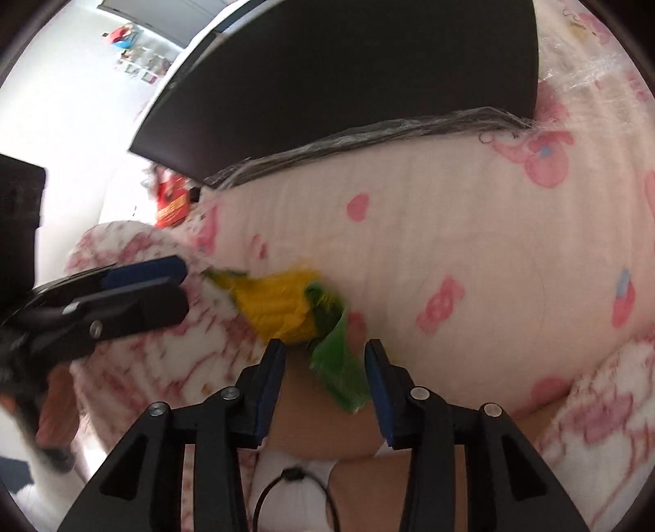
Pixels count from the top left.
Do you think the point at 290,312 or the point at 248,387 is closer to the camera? the point at 248,387
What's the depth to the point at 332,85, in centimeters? about 11.3 cm
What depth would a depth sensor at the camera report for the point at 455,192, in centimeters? about 12.0 cm
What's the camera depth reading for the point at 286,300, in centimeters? about 14.3 cm
